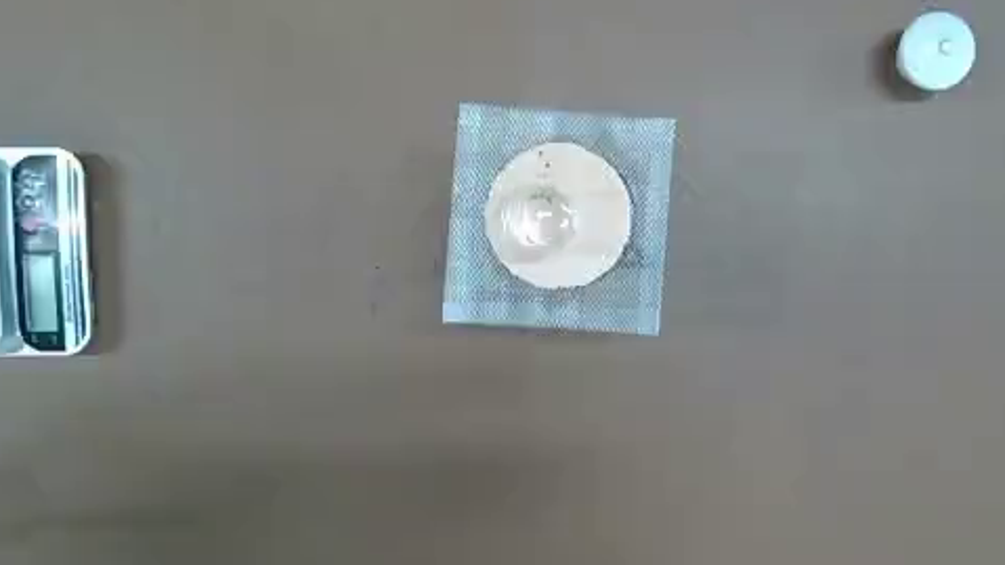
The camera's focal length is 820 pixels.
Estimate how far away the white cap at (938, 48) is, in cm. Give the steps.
Physical size ≈ 5.2 cm
Opposite edges: (919, 87), (954, 16)
Apparent size = √((954 - 919)² + (87 - 16)²) = 79 px
Depth = focal length · physical size / apparent size = 820 · 5.2 / 79 = 54.0 cm
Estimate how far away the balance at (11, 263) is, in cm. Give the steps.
Physical size ≈ 14.6 cm
Opposite edges: (11, 150), (11, 356)
Apparent size = 356 - 150 = 206 px
Depth = focal length · physical size / apparent size = 820 · 14.6 / 206 = 58.1 cm
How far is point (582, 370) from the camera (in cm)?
60.1
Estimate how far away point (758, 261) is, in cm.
59.6
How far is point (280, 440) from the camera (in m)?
0.605
